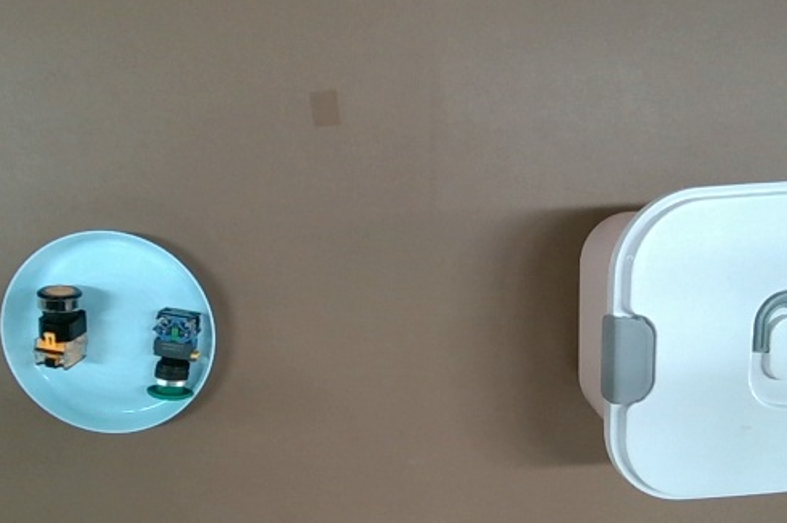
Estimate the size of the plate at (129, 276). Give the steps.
Physical span ≈ 18.6 cm
Edges: (0, 332), (214, 332)
Span in the image = 214 - 0 = 214 px
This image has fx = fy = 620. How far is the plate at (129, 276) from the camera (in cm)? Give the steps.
Depth = focal length * physical span / span in the image = 620 * 18.6 / 214 = 53.9 cm
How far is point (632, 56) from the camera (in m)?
0.551
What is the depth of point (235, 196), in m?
0.551
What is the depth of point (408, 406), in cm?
60.2
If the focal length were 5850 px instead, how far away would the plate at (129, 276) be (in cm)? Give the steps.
Depth = focal length * physical span / span in the image = 5850 * 18.6 / 214 = 508.5 cm
